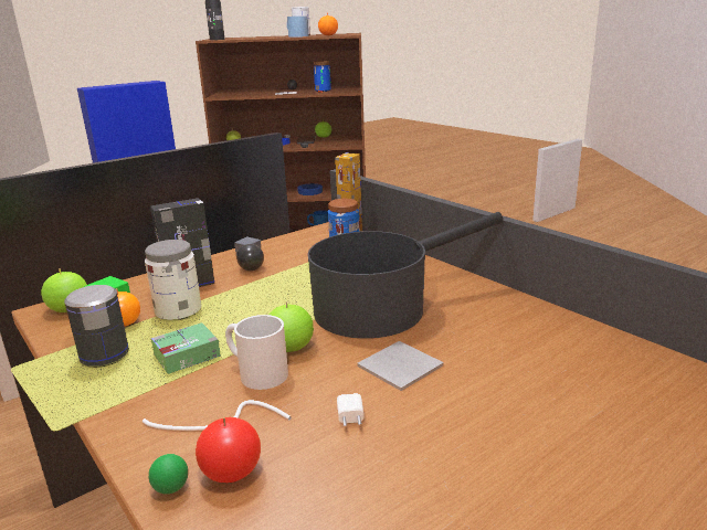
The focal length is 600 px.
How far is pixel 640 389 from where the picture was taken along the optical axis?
81.6cm

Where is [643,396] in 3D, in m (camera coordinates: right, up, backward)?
(0.391, -0.178, -0.800)

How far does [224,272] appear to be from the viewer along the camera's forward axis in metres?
1.25

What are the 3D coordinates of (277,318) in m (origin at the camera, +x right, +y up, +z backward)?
(-0.111, -0.078, -0.872)

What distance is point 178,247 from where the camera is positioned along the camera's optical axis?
1.03 meters

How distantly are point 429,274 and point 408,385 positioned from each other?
15.58 inches

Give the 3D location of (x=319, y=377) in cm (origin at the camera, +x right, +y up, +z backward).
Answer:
(-5.0, -16.5, -87.6)

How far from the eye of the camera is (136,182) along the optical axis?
145.7 cm

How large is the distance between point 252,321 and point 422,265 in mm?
295

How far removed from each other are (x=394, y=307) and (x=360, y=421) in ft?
0.81

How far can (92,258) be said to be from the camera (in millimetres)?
1443

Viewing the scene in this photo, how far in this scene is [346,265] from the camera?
3.678 ft

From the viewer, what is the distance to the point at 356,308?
951 millimetres

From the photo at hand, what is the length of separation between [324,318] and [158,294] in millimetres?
293

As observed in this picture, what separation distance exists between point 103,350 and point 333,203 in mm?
576

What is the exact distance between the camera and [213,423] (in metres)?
0.68

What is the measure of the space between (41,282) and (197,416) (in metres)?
0.80

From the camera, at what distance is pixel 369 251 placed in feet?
3.67
